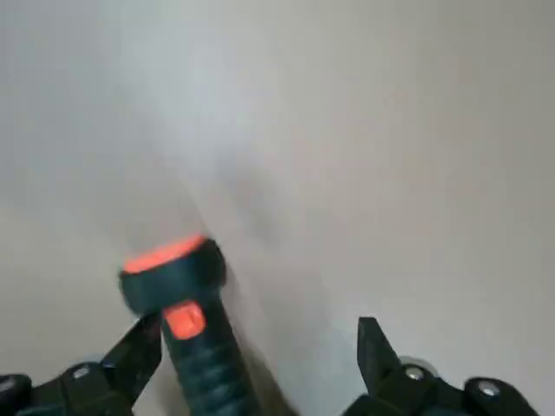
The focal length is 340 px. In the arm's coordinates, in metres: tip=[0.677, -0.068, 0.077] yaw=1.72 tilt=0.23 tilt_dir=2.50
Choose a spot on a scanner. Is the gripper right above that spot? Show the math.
Scanner: pixel (180, 299)
Where the gripper would land: (250, 292)
Error right in the image: about -0.038 m
Error up in the image: about 0.010 m, after correcting for the viewing angle (in raw pixels, the point is below the landing spot)
Image right, in the arm's axes = (cos(yaw), sin(yaw)) = (cos(1.72), sin(1.72)) = (-0.149, 0.989)
Image up, in the arm's axes = (-sin(yaw), cos(yaw)) = (-0.989, -0.149)
Move = error right * image right + error up * image up = -0.038 * (-0.149, 0.989) + 0.010 * (-0.989, -0.149) = (-0.004, -0.039) m
Target = tip + move = (0.677, -0.068) + (-0.004, -0.039) = (0.673, -0.107) m
Length of the move = sqrt((-0.004)^2 + (-0.039)^2) = 0.039 m
Lined up (within 0.02 m)? 0.039 >= 0.02, so no
